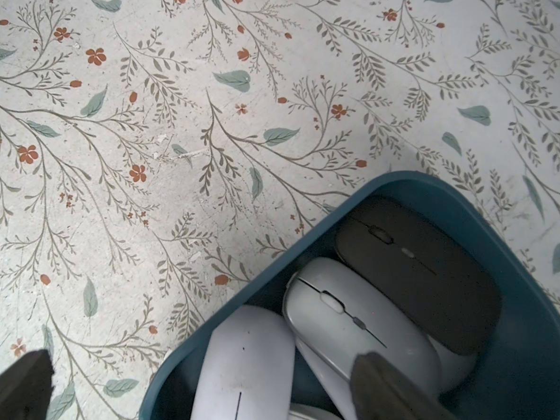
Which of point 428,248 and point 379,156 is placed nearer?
point 428,248

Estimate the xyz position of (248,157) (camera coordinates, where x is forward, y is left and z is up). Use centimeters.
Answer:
(26.6, 2.8, 4.2)

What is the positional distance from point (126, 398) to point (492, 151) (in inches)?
14.24

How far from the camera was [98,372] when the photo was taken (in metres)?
0.208

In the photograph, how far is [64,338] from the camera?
0.204 meters

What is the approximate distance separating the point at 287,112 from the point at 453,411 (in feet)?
0.768

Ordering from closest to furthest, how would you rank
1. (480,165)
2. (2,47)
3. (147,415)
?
(147,415) → (2,47) → (480,165)

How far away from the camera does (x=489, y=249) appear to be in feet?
0.795

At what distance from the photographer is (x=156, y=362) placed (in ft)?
0.726

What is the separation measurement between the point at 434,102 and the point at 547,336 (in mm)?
186

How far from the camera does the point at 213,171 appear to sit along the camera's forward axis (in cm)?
25.5

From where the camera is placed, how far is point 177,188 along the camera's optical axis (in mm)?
244

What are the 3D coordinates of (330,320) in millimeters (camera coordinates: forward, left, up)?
(211, -27, -62)

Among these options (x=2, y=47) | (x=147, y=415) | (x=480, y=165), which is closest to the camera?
(x=147, y=415)

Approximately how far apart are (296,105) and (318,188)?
0.235ft

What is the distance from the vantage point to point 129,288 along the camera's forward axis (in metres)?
0.222

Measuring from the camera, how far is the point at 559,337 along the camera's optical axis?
0.785 feet

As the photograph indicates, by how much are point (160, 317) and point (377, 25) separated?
314 mm

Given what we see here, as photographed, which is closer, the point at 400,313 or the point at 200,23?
the point at 400,313

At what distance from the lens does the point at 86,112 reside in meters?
0.229

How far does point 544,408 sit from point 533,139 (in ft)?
0.721

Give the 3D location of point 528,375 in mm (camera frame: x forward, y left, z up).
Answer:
(248, -149, -95)
